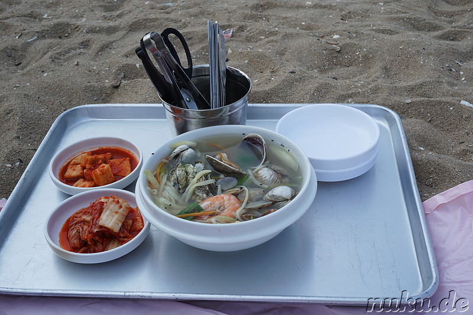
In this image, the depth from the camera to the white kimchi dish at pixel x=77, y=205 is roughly 34 inches.
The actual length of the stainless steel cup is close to 5 inches.
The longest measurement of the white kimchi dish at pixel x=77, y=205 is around 5 inches.
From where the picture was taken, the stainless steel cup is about 35 inches away.
